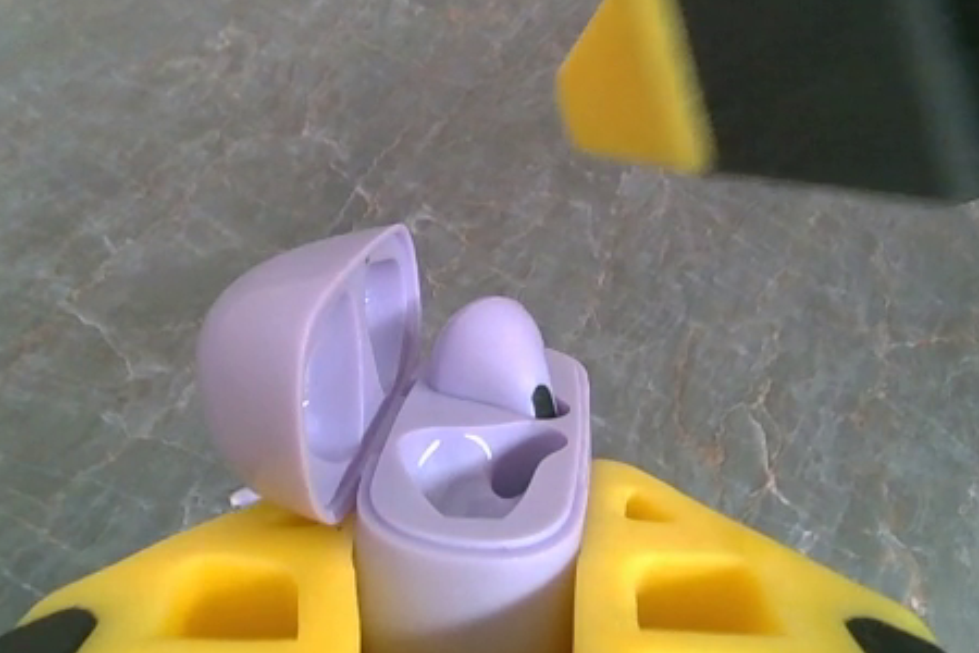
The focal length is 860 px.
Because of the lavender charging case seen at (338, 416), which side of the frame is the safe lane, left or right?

Right.

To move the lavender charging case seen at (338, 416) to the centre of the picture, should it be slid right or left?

Right.

